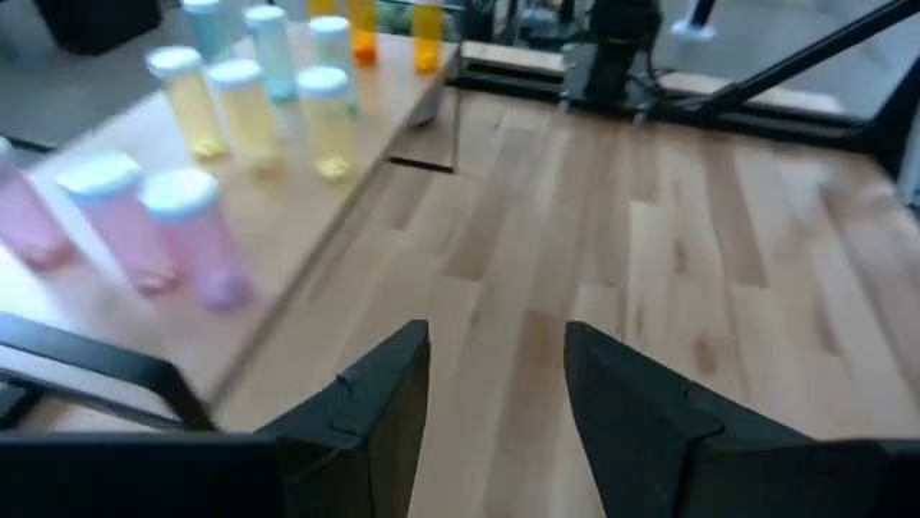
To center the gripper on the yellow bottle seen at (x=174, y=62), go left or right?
left

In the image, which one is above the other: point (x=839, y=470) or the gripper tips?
the gripper tips

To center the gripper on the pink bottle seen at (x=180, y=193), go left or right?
left

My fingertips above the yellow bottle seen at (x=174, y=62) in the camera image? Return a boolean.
false

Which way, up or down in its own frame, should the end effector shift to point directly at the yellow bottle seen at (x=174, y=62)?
up

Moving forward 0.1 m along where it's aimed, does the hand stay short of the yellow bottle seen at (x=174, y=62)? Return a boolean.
true

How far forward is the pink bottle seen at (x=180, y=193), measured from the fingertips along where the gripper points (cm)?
7.8 cm

